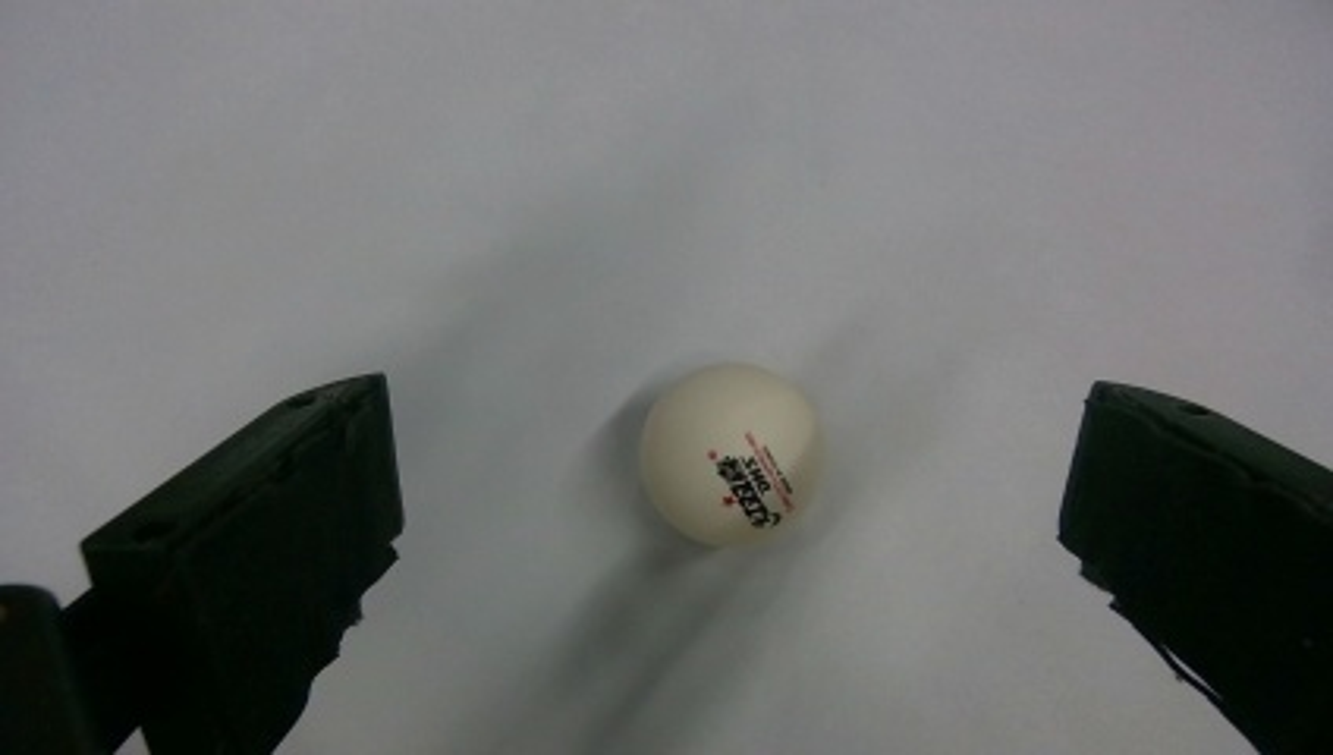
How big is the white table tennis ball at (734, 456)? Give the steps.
Physical size ≈ 3.7 cm
Edge pixels: (639, 456), (822, 456)
Size in pixels = 822 - 639 = 183 px
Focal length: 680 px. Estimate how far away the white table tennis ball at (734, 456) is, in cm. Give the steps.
Distance = focal length × physical size / size in pixels = 680 × 3.7 / 183 = 13.7 cm
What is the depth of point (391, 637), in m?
0.15
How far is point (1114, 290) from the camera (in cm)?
18.7
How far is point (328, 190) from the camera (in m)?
0.18
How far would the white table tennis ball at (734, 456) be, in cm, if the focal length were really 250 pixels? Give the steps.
Distance = focal length × physical size / size in pixels = 250 × 3.7 / 183 = 5.1 cm
